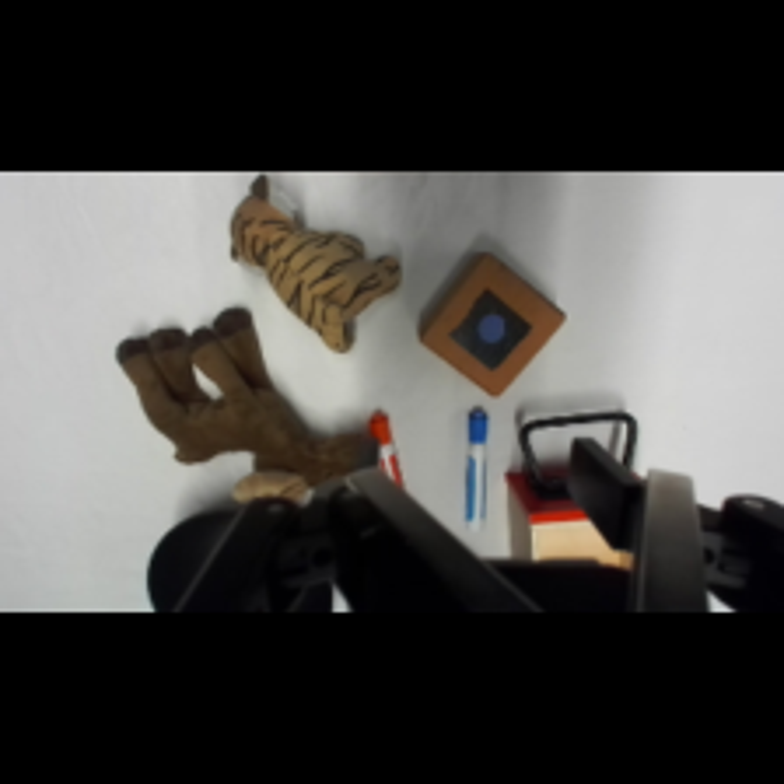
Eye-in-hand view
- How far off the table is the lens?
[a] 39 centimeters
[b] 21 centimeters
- [a]
